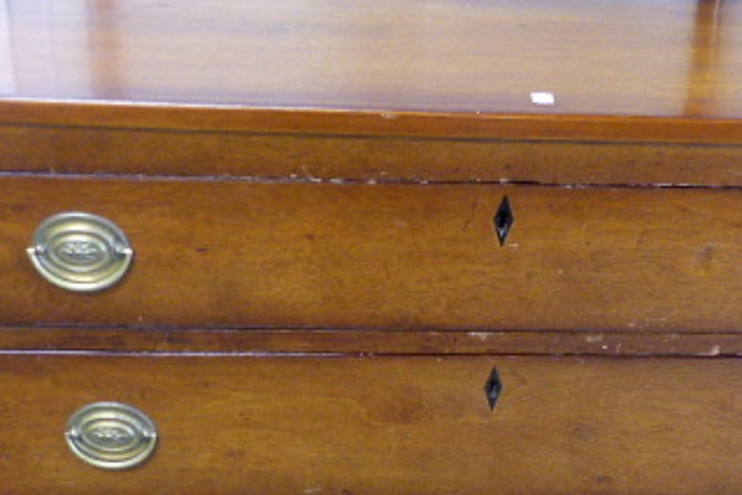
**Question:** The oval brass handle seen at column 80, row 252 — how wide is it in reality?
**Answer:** 0.08 m.

